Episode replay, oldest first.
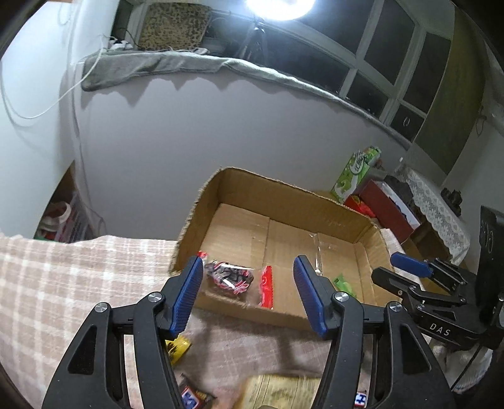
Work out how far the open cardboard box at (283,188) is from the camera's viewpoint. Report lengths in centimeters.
26.2
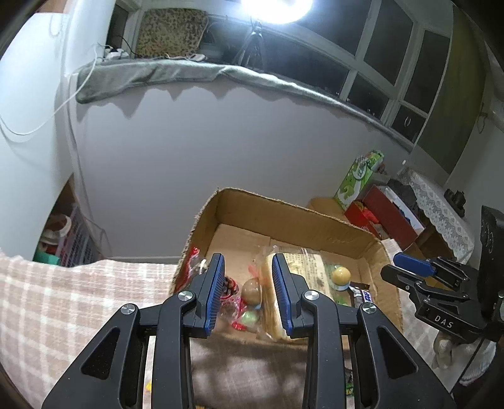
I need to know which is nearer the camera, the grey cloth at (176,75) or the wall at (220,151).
grey cloth
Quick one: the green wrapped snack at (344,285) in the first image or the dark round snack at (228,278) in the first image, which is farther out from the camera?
green wrapped snack
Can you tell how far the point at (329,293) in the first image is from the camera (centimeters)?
7.9
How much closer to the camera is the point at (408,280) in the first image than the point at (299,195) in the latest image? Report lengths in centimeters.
69.8
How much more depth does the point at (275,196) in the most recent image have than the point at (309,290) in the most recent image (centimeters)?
69.1
